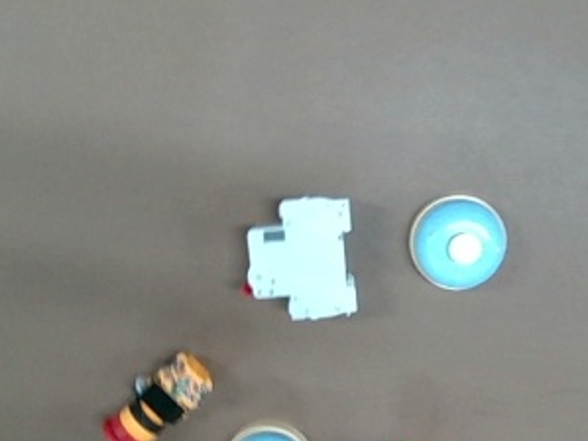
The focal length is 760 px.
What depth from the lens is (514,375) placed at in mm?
520

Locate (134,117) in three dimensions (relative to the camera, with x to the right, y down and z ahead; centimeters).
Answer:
(-10.4, -6.7, 52.2)

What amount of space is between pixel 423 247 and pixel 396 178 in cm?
5.3

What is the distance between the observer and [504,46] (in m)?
0.501

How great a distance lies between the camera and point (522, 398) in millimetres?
522

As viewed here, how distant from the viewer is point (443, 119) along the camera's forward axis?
508mm

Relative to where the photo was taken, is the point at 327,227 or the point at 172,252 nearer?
the point at 327,227

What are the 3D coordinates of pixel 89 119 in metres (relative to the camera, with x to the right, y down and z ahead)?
(-0.134, -0.065, 0.524)

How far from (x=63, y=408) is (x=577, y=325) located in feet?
1.208

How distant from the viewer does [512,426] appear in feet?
1.719

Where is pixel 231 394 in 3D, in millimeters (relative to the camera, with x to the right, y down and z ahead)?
(-44, 124, 536)

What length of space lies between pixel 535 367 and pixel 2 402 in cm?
38.0

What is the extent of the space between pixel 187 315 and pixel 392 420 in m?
0.162

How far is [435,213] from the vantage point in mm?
489

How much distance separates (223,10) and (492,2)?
0.570 feet

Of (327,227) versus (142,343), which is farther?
(142,343)

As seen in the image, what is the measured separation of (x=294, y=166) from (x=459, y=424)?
0.708 ft

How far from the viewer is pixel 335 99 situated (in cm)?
51.2

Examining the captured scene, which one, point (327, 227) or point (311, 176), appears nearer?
point (327, 227)

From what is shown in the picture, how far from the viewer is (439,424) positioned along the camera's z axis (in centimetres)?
52.8

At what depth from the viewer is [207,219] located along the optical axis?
52.5 cm
